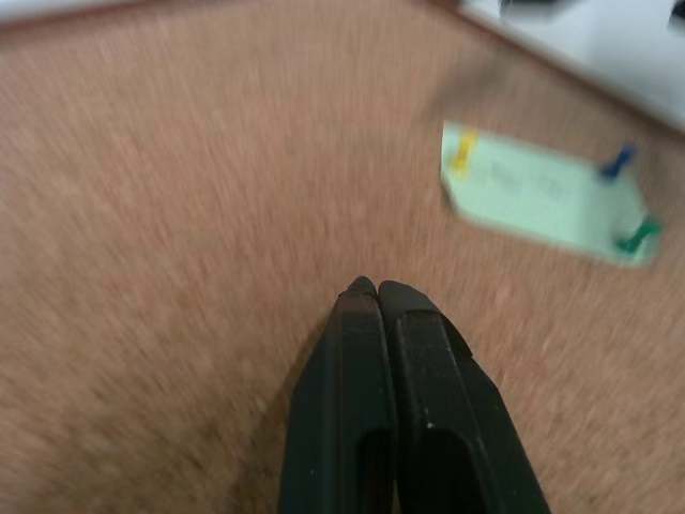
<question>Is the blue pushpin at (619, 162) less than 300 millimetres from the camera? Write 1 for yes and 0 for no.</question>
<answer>1</answer>
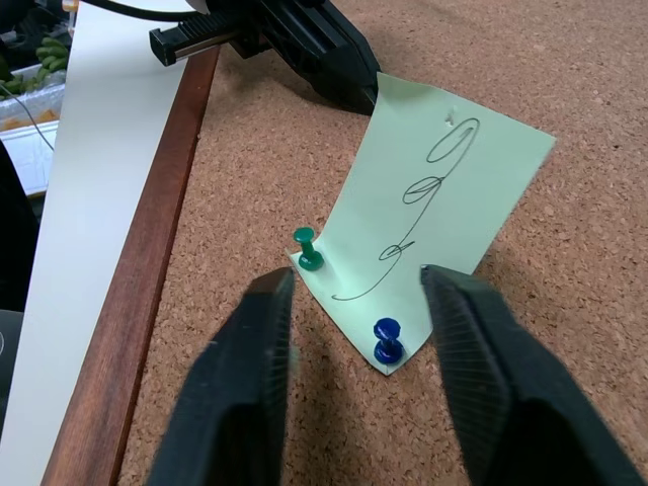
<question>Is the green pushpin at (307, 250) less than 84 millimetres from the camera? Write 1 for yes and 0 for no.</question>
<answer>0</answer>
